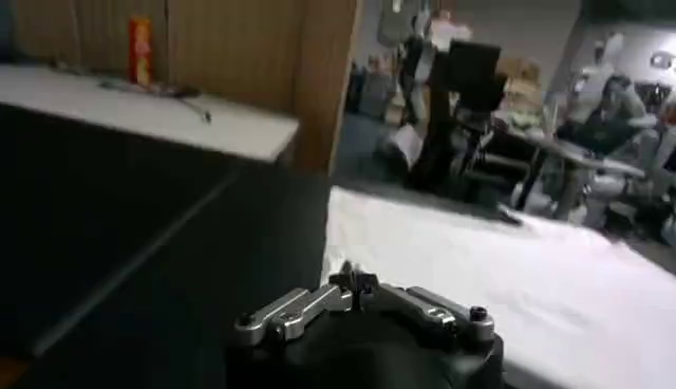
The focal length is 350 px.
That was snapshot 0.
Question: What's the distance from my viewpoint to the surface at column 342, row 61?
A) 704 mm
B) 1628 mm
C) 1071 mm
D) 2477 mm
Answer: C) 1071 mm

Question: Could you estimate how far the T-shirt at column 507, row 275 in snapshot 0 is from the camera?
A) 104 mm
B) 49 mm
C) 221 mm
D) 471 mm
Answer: D) 471 mm

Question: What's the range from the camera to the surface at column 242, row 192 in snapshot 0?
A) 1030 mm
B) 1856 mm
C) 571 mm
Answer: C) 571 mm

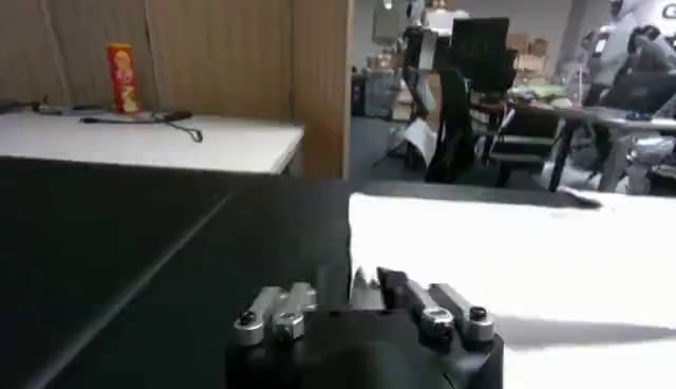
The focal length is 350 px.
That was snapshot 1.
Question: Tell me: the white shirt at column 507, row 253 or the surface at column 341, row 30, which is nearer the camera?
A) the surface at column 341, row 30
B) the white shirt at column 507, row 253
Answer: B) the white shirt at column 507, row 253

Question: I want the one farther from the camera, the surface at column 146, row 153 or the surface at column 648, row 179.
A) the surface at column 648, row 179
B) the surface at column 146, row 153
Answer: A) the surface at column 648, row 179

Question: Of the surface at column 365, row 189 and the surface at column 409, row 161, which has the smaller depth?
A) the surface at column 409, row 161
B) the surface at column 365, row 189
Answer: B) the surface at column 365, row 189

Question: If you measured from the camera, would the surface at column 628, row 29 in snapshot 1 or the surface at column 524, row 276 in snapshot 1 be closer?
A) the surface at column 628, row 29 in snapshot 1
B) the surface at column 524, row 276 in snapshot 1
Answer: B) the surface at column 524, row 276 in snapshot 1

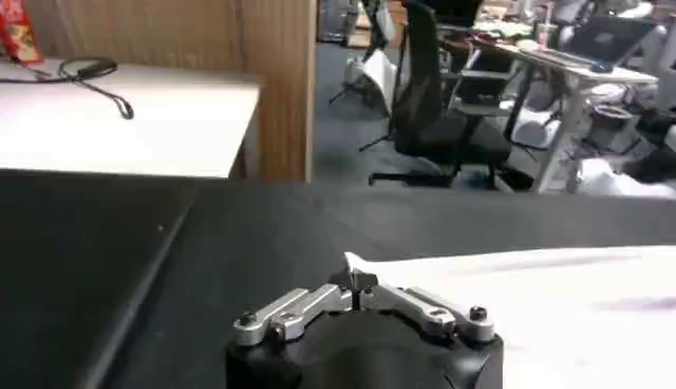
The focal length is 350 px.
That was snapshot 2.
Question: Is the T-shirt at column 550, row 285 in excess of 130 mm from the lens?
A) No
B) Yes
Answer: B) Yes

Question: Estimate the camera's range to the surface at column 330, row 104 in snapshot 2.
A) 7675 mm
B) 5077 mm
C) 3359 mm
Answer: C) 3359 mm

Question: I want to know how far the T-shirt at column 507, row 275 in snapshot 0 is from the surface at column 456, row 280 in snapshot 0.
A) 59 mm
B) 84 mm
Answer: B) 84 mm

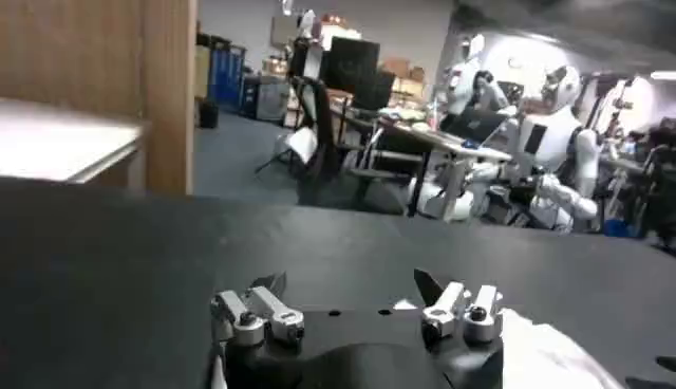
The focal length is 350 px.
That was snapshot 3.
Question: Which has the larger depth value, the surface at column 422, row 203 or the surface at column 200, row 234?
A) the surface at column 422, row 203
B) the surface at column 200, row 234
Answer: A) the surface at column 422, row 203

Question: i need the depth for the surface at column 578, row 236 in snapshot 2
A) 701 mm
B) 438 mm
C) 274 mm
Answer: B) 438 mm

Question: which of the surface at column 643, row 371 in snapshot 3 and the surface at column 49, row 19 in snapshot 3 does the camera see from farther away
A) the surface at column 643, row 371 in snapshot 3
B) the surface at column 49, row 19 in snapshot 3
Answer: B) the surface at column 49, row 19 in snapshot 3

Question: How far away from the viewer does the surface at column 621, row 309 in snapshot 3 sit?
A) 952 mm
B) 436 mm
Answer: B) 436 mm

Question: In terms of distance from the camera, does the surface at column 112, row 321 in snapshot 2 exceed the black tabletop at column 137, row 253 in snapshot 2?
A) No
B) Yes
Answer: A) No

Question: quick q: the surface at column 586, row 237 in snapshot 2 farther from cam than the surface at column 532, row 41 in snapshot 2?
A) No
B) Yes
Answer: A) No

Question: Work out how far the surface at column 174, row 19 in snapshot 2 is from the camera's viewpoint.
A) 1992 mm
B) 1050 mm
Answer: B) 1050 mm

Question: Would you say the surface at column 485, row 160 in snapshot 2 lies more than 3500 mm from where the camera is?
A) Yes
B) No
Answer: B) No

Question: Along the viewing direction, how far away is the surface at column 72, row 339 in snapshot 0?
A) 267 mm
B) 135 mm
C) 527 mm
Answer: A) 267 mm

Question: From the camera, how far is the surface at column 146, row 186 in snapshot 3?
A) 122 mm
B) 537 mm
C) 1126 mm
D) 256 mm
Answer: C) 1126 mm

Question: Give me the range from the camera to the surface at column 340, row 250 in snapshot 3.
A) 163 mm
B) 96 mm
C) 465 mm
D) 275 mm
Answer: C) 465 mm

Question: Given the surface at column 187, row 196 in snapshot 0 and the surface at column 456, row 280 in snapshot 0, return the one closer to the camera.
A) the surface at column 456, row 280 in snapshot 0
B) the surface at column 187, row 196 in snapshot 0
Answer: A) the surface at column 456, row 280 in snapshot 0

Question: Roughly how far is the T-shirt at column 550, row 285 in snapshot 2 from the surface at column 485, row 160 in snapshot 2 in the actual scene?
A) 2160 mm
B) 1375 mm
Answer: B) 1375 mm

